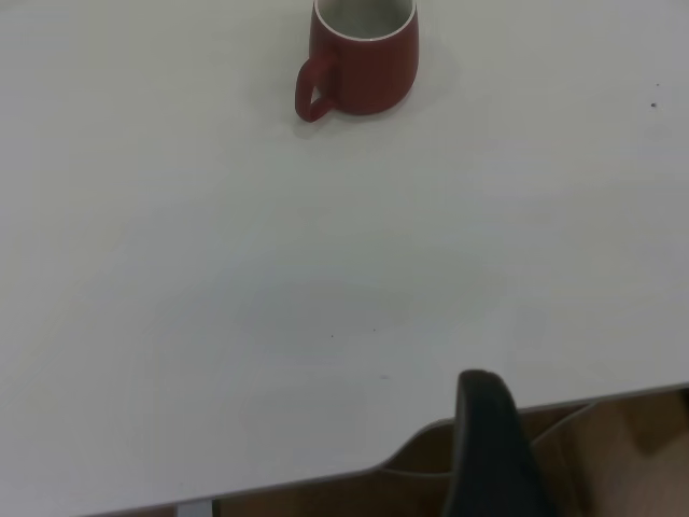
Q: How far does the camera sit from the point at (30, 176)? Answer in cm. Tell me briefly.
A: The range from the camera to the point at (30, 176) is 53.7 cm.
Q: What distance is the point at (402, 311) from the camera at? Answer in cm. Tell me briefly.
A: The distance between the lens and the point at (402, 311) is 48.6 cm.
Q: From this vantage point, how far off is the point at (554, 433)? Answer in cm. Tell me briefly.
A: The depth of the point at (554, 433) is 126.0 cm.
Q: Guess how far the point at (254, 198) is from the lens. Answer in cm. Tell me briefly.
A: The point at (254, 198) lies at roughly 52.8 cm from the camera.
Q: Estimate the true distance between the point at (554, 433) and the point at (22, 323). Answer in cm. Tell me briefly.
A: The distance of the point at (554, 433) from the point at (22, 323) is about 103.4 cm.
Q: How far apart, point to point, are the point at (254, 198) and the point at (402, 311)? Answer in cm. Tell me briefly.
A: Measured in 3D, the distance from the point at (254, 198) to the point at (402, 311) is 15.1 cm.
